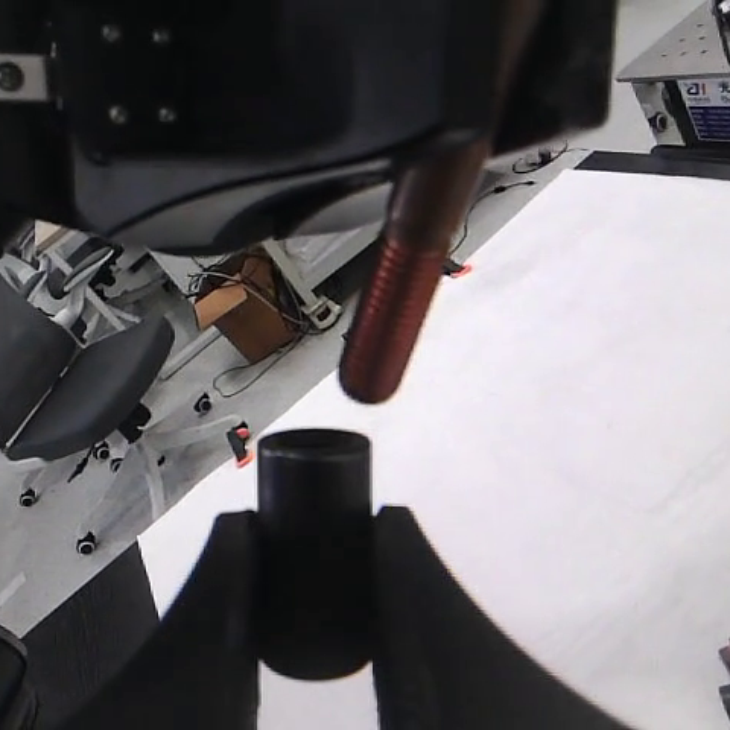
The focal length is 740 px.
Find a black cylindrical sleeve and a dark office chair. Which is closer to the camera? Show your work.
Black cylindrical sleeve: at (314, 493), depth ≈ 10.3 cm
Dark office chair: at (75, 388), depth ≈ 227.1 cm
Compare the depths: 10.3 < 227.1
Closer: black cylindrical sleeve
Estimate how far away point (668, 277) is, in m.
0.571
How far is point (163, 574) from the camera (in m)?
0.670
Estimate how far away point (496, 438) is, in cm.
54.8
